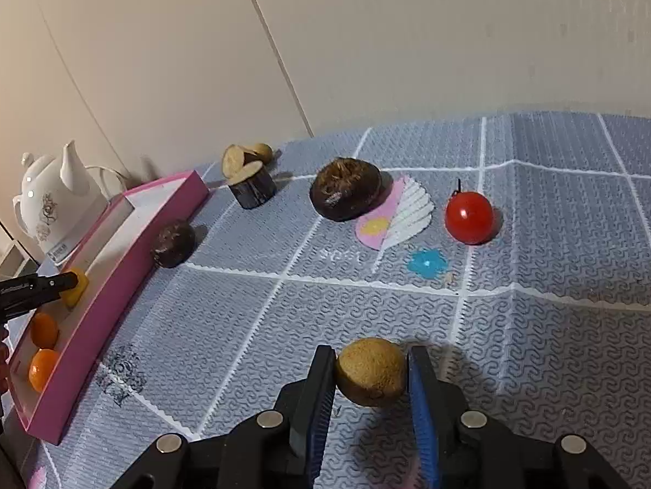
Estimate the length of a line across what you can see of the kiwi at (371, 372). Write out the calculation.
True size ≈ 2.5 cm
Edges: (371, 337), (371, 407)
Size in the image = 407 - 337 = 70 px
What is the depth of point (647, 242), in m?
0.136
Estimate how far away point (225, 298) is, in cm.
20.0
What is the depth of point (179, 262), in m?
0.242
